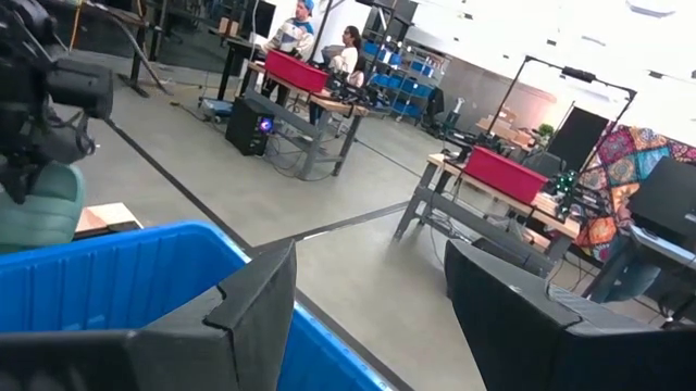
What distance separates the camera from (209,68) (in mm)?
5512

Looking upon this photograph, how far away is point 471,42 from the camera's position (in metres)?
5.307

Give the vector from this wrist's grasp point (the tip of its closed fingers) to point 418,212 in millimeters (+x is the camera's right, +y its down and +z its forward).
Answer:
(694, 167, 3347)

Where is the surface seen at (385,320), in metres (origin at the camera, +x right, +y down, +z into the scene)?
(0.254, 0.817, 2.260)

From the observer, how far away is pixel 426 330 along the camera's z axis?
231.1 cm

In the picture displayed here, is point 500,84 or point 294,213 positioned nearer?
point 294,213

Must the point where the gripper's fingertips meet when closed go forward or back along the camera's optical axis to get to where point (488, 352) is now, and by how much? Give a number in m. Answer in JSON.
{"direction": "back", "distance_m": 0.026}

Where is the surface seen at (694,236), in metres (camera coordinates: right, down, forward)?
(2.290, 0.283, 2.303)

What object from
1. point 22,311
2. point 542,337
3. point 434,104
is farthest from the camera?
point 434,104

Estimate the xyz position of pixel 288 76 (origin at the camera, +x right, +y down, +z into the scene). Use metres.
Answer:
(-0.565, -1.158, 3.506)

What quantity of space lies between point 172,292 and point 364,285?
6.448ft

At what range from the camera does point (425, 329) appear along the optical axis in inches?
91.25

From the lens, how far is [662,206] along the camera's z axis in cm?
245.6

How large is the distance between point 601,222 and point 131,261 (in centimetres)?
524.8

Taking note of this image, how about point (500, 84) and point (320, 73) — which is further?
point (500, 84)

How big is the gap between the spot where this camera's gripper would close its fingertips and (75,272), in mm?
603

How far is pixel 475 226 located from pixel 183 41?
483.4 cm

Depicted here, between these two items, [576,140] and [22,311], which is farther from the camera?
[576,140]

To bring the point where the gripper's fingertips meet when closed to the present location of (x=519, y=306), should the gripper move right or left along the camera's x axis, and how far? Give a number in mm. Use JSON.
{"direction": "right", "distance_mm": 25}

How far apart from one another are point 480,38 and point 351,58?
2.529m

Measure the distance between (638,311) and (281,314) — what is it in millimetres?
4624

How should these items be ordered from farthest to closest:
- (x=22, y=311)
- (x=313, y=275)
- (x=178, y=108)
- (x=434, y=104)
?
(x=434, y=104) → (x=178, y=108) → (x=313, y=275) → (x=22, y=311)

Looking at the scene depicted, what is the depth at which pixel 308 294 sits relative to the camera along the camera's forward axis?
87.79 inches

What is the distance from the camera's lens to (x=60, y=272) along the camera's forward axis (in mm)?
510

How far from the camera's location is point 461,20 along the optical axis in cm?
534.2

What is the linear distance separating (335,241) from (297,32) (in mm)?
2232

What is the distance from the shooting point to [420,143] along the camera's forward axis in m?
5.830
